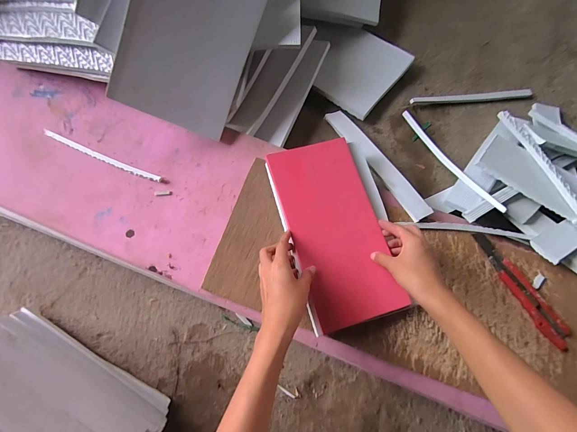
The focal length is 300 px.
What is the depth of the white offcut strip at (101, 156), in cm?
50.4
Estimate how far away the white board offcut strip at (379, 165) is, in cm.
53.6
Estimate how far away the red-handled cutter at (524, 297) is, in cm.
44.9
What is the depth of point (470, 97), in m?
0.62
